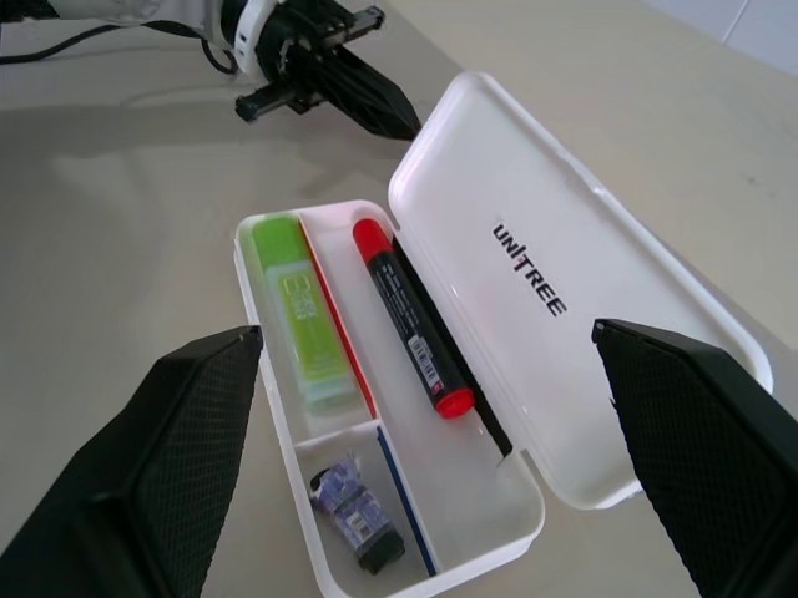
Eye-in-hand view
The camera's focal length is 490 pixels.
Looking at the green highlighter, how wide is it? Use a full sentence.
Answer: Measured across, the green highlighter comes to 2.3 cm.
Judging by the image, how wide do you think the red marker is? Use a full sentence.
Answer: Side to side, the width of the red marker is about 1.6 cm.
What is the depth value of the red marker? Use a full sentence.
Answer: The distance from the camera to the red marker is 21.0 cm.
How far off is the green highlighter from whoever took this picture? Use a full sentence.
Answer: Along the camera's viewing axis, the green highlighter is 21.3 cm out.
